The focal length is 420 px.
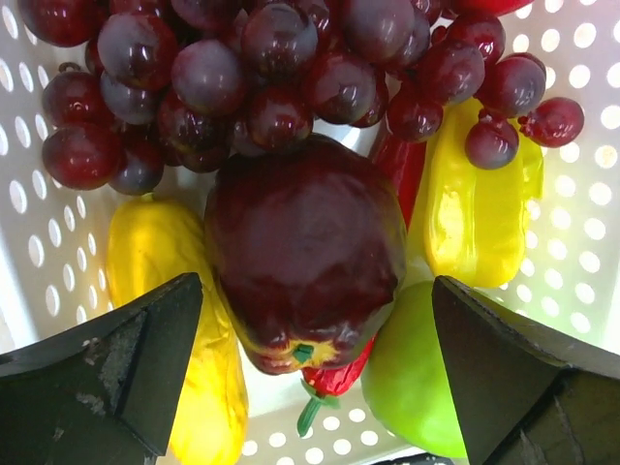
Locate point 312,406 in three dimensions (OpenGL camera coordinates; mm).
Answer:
(1, -76, -184)

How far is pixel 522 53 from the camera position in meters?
0.145

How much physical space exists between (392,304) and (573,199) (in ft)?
0.321

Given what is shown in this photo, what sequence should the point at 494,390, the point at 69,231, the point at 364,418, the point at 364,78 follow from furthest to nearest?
the point at 364,418 → the point at 69,231 → the point at 364,78 → the point at 494,390

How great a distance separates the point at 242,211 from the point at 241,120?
28 mm

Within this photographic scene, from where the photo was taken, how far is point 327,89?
115 mm

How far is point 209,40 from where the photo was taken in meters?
0.110

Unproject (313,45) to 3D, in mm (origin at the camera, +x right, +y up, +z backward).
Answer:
(1, 49, -110)

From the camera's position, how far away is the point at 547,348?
8.2cm

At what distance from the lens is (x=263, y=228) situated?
0.130 metres

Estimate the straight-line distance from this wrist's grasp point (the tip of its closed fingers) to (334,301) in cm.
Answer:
2.5

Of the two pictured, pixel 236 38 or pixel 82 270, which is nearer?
pixel 236 38

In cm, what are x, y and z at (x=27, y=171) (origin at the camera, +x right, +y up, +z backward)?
(-7.7, 1.7, -11.4)

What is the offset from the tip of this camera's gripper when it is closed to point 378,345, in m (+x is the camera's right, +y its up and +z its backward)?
(0.030, -0.032, -0.040)

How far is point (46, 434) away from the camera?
67 millimetres

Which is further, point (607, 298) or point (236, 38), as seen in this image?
point (607, 298)

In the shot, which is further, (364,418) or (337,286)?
(364,418)

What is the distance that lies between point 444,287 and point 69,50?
0.160m

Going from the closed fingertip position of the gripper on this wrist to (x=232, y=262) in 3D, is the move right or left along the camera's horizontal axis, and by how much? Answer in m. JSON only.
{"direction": "left", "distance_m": 0.026}

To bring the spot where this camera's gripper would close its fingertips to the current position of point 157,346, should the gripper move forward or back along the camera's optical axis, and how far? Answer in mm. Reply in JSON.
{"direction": "back", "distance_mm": 37}

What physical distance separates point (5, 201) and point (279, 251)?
0.232ft

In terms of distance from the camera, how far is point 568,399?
68 millimetres

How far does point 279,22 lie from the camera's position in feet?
0.348

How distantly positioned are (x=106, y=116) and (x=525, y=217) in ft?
0.557

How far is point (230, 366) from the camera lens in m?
0.173

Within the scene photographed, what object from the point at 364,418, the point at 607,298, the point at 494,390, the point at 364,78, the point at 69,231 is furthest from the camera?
the point at 364,418
